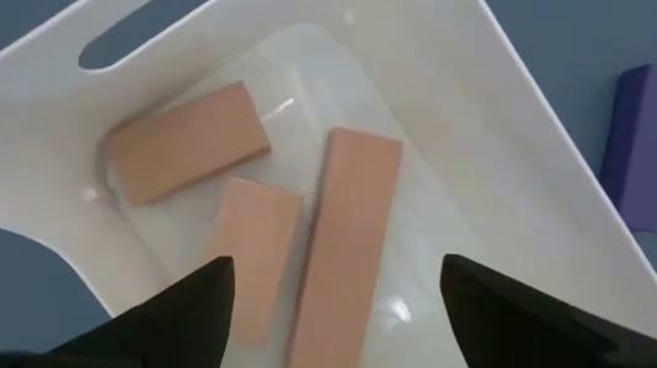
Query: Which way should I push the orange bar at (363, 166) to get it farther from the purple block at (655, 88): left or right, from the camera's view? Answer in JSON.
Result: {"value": "left"}
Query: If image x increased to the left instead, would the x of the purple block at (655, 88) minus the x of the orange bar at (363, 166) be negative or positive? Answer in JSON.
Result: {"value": "negative"}
